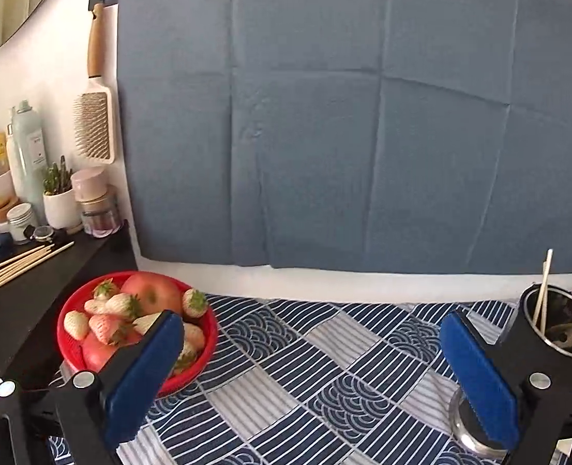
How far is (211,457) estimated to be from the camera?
0.242 meters

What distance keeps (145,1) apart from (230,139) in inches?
9.84

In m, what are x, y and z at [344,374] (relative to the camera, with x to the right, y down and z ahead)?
(0.065, 0.166, 0.341)

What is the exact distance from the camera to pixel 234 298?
1.471 ft

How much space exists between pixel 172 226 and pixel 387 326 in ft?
1.182

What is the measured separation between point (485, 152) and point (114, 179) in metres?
0.573

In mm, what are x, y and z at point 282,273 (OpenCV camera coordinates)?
(-6, 66, 510)

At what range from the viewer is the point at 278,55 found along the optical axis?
1.181 ft

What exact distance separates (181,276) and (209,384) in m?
0.227

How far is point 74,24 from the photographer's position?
0.335 metres

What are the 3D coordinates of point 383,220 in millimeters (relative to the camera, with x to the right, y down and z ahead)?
(145, -18, 460)

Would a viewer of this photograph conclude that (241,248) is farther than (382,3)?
Yes

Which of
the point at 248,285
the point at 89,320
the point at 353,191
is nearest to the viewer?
the point at 89,320

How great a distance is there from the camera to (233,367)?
34.5 cm

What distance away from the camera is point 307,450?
10.04 inches

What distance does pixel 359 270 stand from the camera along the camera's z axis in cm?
51.0

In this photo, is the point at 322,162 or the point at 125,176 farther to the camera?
the point at 125,176

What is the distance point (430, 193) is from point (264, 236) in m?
0.259

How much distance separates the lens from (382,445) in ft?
0.843

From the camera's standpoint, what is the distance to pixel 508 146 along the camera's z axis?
381 mm

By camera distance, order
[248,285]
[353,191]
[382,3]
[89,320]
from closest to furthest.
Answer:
1. [89,320]
2. [382,3]
3. [353,191]
4. [248,285]

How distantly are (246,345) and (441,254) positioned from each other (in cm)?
34.1

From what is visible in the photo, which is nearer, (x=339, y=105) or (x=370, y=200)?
(x=339, y=105)
